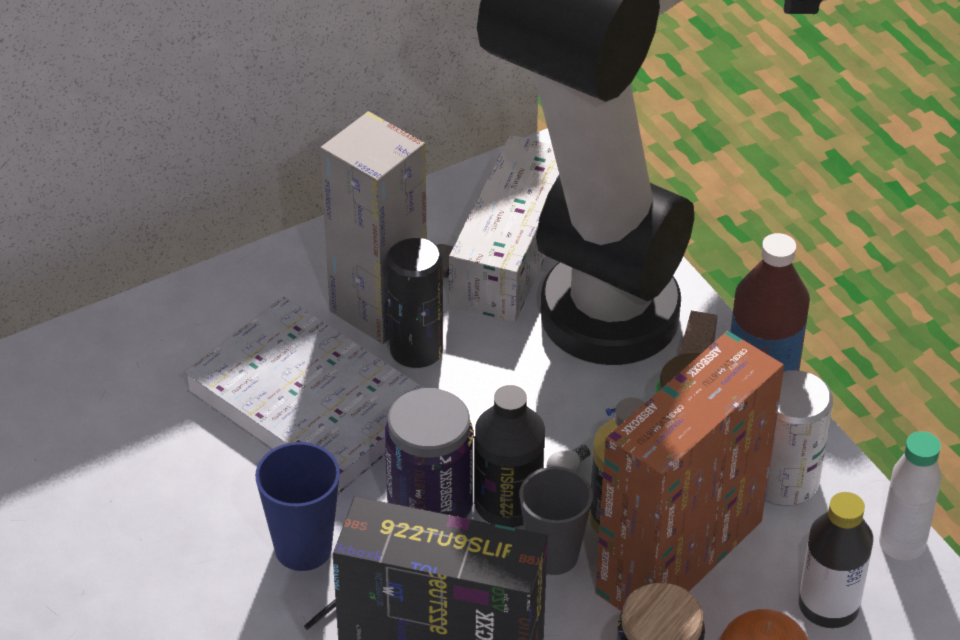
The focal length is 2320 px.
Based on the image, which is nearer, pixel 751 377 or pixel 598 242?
pixel 751 377

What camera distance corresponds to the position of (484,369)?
7.500ft

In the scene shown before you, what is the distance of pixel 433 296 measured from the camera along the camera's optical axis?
221.9 centimetres

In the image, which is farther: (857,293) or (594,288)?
(857,293)

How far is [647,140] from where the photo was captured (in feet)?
11.907

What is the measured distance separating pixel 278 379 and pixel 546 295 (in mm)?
281

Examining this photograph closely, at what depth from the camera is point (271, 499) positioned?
2.032m

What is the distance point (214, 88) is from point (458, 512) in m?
0.522

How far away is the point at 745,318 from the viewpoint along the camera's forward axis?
6.994ft

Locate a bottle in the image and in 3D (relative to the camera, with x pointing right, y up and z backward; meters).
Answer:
(836, 563), at (0.307, -0.210, -2.003)

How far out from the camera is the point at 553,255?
88.49 inches

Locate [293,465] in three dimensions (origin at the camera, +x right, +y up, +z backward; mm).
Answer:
(-168, -131, -2092)

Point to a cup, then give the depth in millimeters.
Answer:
(557, 513), 2118 millimeters

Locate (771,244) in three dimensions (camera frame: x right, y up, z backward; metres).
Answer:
(0.263, 0.068, -2.096)

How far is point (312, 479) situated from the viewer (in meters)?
2.102

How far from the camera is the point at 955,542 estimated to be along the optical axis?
307.3 cm

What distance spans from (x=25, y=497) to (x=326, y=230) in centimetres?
38.4

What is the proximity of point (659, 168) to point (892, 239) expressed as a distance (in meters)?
0.374

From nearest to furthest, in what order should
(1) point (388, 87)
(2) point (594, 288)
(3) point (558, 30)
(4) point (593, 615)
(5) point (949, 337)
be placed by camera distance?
(3) point (558, 30), (4) point (593, 615), (2) point (594, 288), (1) point (388, 87), (5) point (949, 337)
